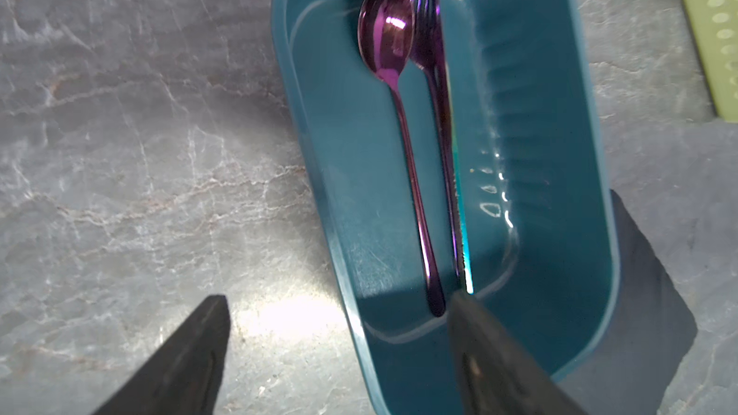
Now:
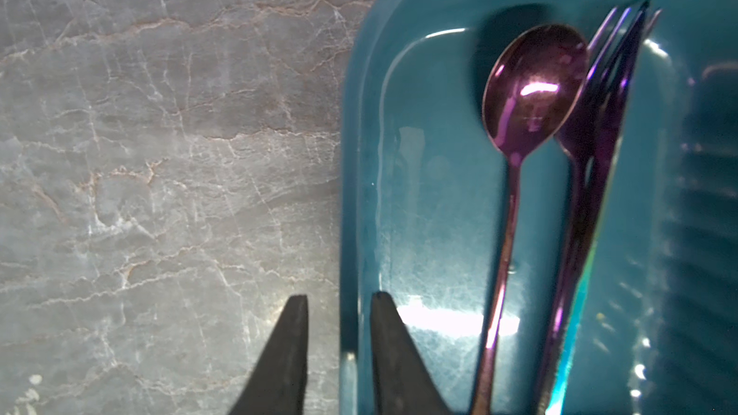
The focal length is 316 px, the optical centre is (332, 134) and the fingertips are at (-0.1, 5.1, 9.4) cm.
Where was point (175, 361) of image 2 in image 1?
[110, 184]
